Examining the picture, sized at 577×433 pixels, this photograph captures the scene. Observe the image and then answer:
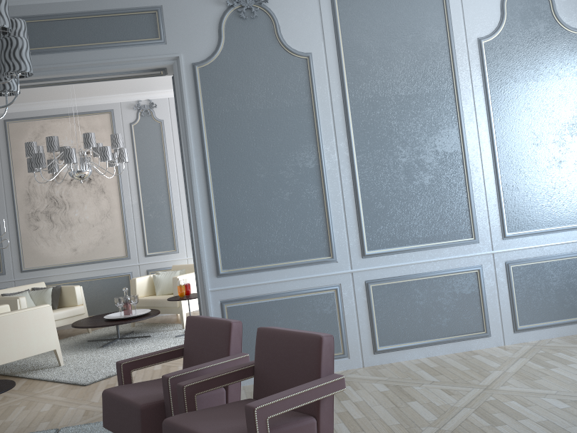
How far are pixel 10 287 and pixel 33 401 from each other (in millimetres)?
3423

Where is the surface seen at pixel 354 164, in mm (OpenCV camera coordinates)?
(450, -359, 4353)

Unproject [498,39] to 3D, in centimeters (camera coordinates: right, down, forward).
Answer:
(150, -127, 453)

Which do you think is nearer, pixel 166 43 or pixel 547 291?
pixel 166 43

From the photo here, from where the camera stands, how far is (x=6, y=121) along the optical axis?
7.44 meters

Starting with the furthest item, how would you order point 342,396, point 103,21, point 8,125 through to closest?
1. point 8,125
2. point 103,21
3. point 342,396

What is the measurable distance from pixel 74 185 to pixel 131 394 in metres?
5.09

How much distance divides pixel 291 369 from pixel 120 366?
1036 mm

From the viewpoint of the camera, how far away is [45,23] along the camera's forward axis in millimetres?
4047

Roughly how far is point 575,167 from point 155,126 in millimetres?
4900

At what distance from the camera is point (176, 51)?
418 centimetres

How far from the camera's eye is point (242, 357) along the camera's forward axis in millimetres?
3071

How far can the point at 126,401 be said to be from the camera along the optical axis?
115 inches

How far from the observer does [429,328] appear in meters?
4.45

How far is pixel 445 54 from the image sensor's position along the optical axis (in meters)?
4.47

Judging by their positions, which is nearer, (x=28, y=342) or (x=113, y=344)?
(x=28, y=342)

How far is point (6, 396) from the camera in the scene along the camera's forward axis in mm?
4662

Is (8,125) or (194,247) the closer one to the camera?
(194,247)

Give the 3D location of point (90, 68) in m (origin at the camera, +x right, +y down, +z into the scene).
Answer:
(-1.30, -0.98, 4.10)

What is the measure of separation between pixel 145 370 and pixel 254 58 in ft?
8.42

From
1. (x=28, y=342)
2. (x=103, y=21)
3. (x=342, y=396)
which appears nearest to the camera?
(x=342, y=396)

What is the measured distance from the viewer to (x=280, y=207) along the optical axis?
4.29m

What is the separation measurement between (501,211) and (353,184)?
108 centimetres
